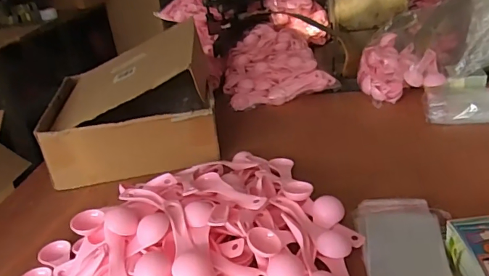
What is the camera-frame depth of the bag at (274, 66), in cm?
98.6
